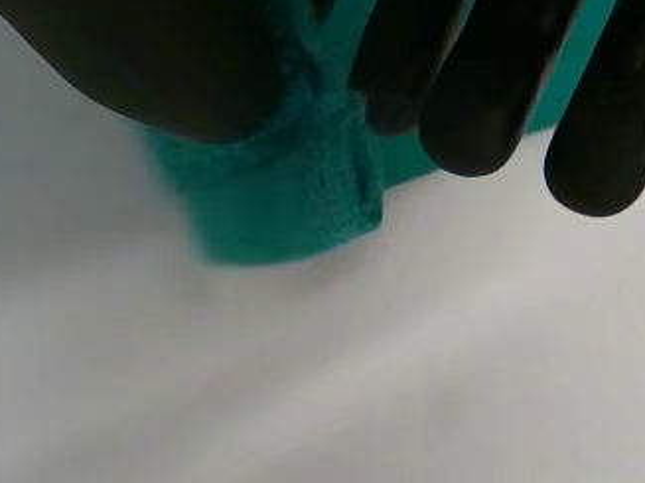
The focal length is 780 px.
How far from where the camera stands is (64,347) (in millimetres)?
200

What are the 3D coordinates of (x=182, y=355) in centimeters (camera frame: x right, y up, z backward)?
(-3.7, -3.0, -21.1)

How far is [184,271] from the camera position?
211 mm

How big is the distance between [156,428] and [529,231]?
0.13 metres

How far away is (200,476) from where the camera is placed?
0.21 m

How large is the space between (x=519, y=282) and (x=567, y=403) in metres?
0.04

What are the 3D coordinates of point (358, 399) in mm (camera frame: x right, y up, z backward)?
(11, -46, -229)

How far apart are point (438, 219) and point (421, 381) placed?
0.161ft

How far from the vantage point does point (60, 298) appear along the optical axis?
20.0 cm

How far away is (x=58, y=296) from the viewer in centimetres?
20.0

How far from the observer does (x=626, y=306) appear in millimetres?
265

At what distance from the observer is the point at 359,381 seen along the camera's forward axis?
0.751ft

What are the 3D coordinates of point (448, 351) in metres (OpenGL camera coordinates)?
(0.039, -0.034, -0.239)

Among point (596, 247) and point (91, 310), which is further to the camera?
point (596, 247)

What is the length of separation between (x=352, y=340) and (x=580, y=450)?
94 millimetres

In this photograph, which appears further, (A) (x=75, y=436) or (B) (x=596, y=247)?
(B) (x=596, y=247)

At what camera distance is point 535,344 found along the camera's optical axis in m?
0.25

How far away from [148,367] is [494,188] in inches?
4.58

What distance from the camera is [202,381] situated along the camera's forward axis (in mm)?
213
